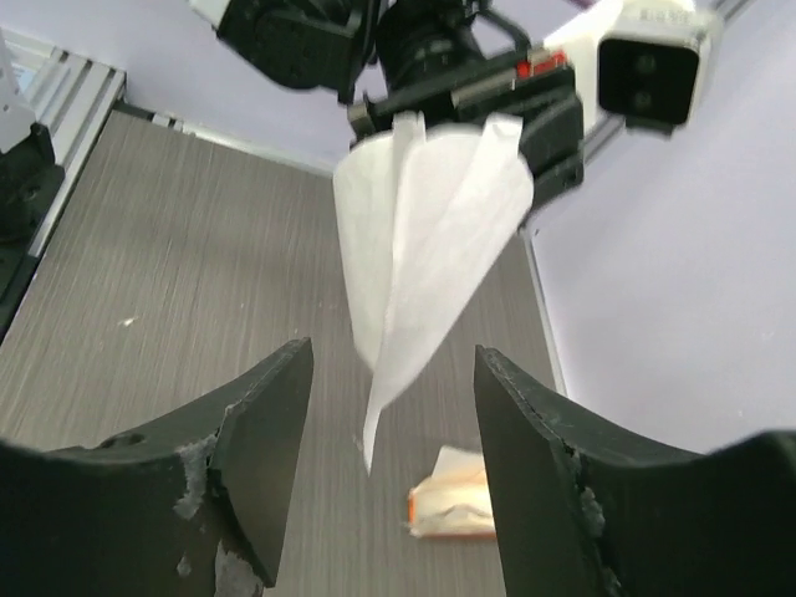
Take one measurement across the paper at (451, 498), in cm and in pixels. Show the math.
Physical span ≈ 8.8 cm
Endpoints: (451, 448), (451, 536)
Span in the image = 536 - 448 = 88 px
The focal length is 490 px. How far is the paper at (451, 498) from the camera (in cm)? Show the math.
Distance = focal length * physical span / span in the image = 490 * 8.8 / 88 = 49.0 cm
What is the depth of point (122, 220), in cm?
59.1
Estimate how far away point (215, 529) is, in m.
0.075
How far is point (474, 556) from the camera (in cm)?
56.3
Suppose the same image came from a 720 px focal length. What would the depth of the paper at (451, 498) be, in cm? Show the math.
Distance = focal length * physical span / span in the image = 720 * 8.8 / 88 = 72.0 cm
